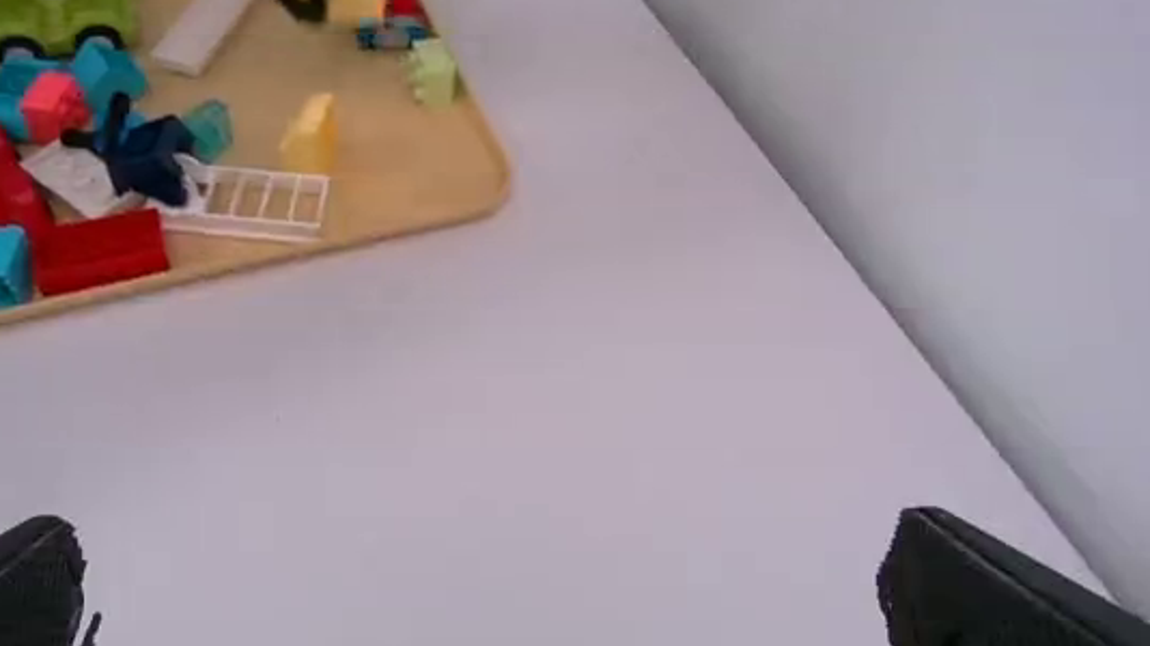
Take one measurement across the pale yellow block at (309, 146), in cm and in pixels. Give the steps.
Physical size ~ 4.4 cm
Endpoints: (309, 100), (309, 173)
Size in the image = 173 - 100 = 73 px
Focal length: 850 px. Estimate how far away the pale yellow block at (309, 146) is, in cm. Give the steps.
Depth = focal length * physical size / size in the image = 850 * 4.4 / 73 = 51.2 cm
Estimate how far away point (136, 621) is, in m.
0.349
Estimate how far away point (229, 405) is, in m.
0.413
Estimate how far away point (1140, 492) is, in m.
0.400
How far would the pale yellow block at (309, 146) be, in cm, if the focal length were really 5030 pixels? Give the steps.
Depth = focal length * physical size / size in the image = 5030 * 4.4 / 73 = 303.2 cm
